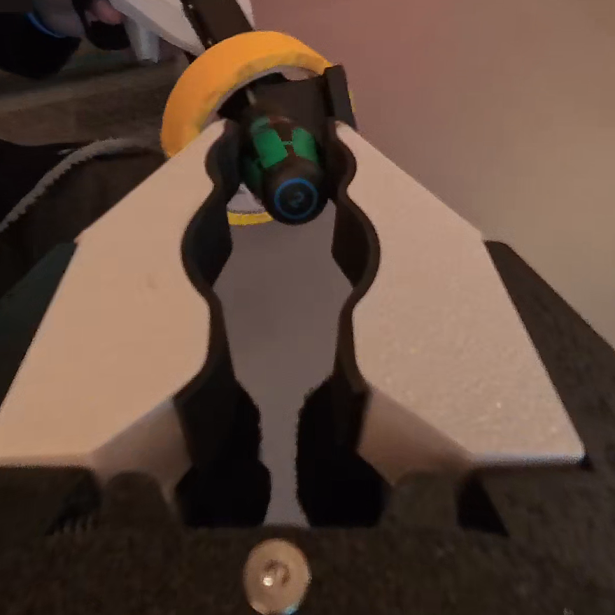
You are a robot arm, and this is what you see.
Along the camera's viewing axis, the point at (x=563, y=245) is 35.3 centimetres out.
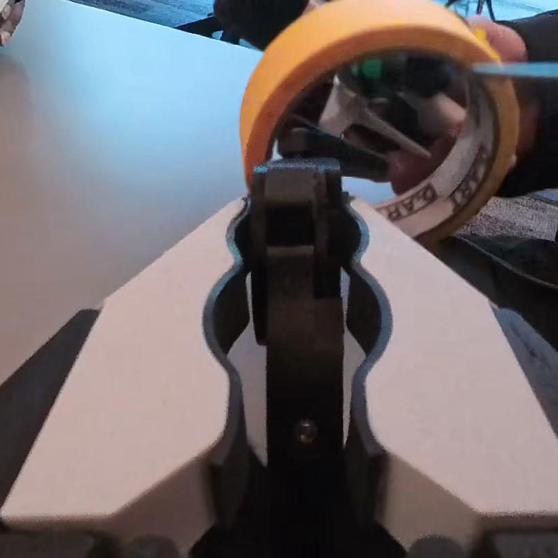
Along the camera's viewing axis, the point at (x=14, y=288) is 32.4 centimetres out.
